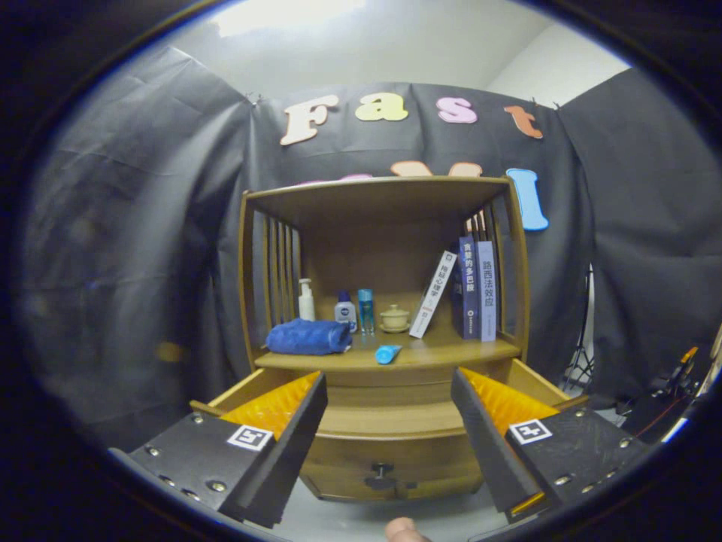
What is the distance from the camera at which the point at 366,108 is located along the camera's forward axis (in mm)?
948

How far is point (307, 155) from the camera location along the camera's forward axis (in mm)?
939

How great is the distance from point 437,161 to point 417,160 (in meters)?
0.082

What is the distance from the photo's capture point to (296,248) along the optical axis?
781mm

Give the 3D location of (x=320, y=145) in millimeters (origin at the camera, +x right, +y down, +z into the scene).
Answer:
(-191, -624, 939)

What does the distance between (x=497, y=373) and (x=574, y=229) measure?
2.777 feet

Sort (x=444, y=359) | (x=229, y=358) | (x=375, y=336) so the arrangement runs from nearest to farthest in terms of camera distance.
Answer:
1. (x=444, y=359)
2. (x=375, y=336)
3. (x=229, y=358)

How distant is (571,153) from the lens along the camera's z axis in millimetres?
786

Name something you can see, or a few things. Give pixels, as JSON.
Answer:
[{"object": "pulled-out drawer", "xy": [383, 421]}]

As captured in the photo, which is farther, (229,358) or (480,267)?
(229,358)

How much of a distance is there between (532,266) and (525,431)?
0.947 meters

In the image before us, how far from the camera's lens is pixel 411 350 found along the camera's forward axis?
0.497 m

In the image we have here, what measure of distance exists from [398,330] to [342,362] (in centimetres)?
25.5

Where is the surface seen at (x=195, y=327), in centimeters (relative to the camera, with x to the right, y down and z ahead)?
(-62.0, 22.4, 74.3)

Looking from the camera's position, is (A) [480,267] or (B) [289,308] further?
(B) [289,308]

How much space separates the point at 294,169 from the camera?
938 mm

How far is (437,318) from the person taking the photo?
716 mm

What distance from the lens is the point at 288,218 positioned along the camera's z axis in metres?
0.653
